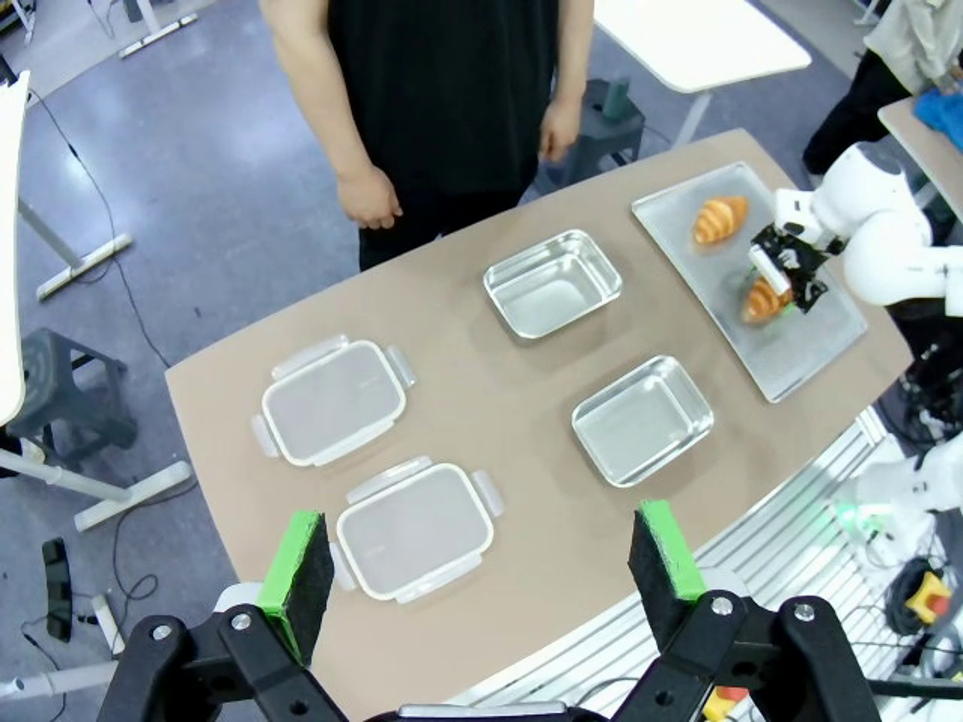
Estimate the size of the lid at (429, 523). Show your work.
Real span ≈ 18.9 cm
Edges: (350, 563), (478, 499)
Span in pixels = √((478 - 350)² + (563 - 499)²) = 143 px
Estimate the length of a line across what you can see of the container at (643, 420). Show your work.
Real span ≈ 17.6 cm
Edges: (590, 455), (695, 387)
Span in pixels = √((695 - 590)² + (455 - 387)²) = 125 px
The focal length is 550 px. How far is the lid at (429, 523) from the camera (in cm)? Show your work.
Distance from the camera = focal length × real span / span in pixels = 550 × 18.9 / 143 = 72.7 cm
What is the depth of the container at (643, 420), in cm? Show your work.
Distance from the camera = focal length × real span / span in pixels = 550 × 17.6 / 125 = 77.4 cm
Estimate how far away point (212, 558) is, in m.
1.480
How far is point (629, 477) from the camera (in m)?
0.720
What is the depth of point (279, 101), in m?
2.120
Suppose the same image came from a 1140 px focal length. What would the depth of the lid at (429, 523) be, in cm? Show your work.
Distance from the camera = focal length × real span / span in pixels = 1140 × 18.9 / 143 = 150.7 cm
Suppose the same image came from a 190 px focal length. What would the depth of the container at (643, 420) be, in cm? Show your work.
Distance from the camera = focal length × real span / span in pixels = 190 × 17.6 / 125 = 26.8 cm
